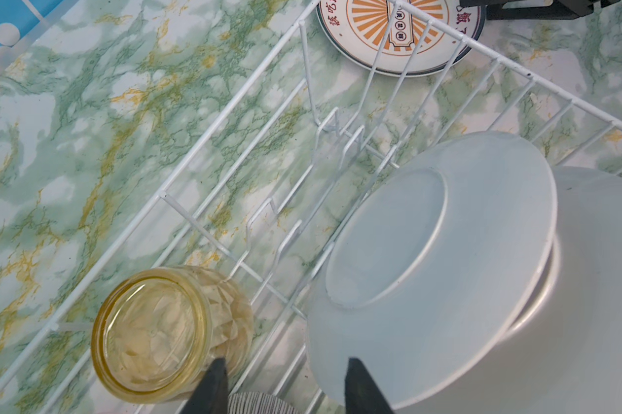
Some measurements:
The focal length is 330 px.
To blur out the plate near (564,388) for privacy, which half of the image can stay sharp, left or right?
left

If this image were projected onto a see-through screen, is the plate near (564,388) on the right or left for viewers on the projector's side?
right

